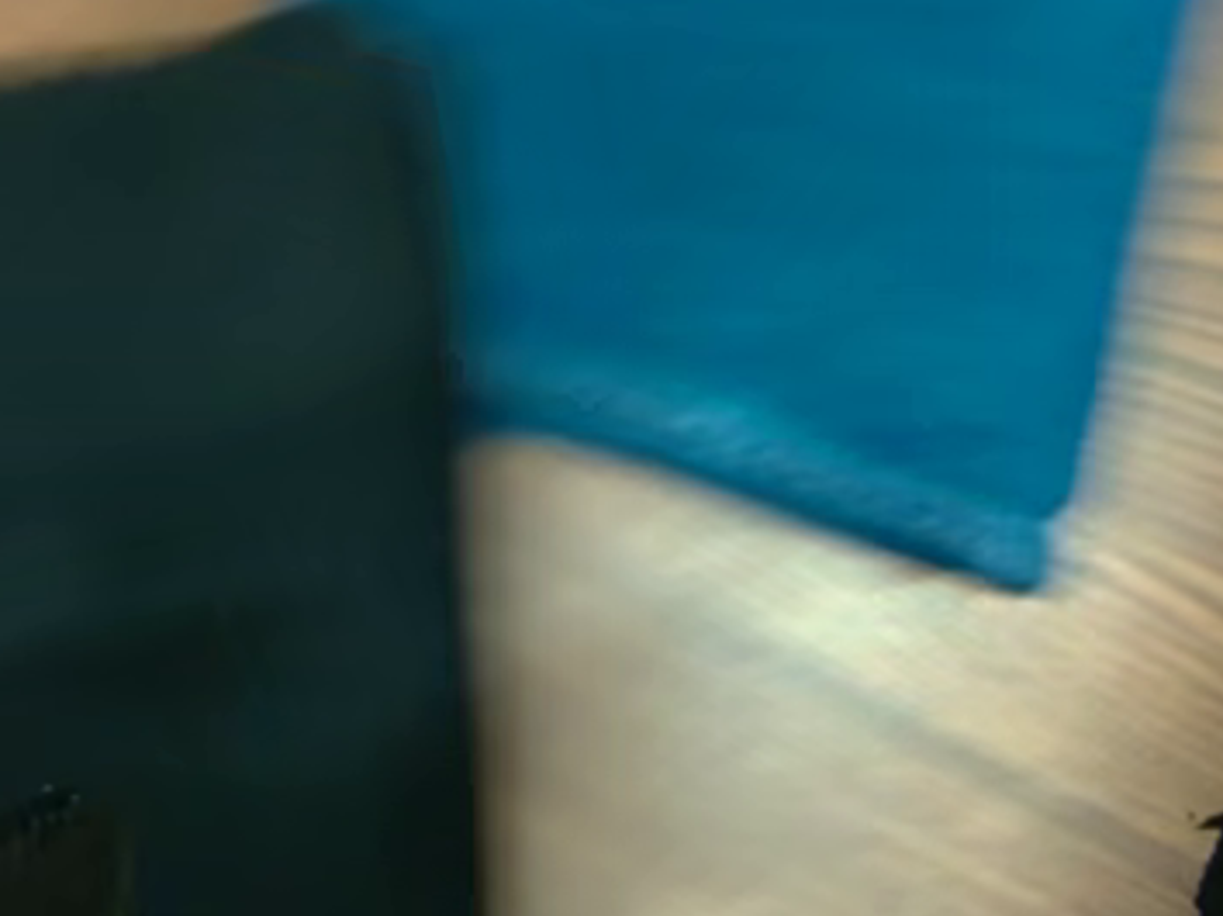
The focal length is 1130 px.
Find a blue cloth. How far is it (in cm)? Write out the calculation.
Pixel: (796, 43)
Endpoints: (394, 31), (1132, 212)
Span in pixels = sqrt((1132 - 394)^2 + (212 - 31)^2) = 760 px
Actual span: about 18.1 cm
Depth = focal length * actual span / span in pixels = 1130 * 18.1 / 760 = 26.9 cm
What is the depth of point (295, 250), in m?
0.223
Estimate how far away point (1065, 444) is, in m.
0.266
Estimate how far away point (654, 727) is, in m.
0.293
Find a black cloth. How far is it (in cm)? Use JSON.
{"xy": [136, 610], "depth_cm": 23.3}
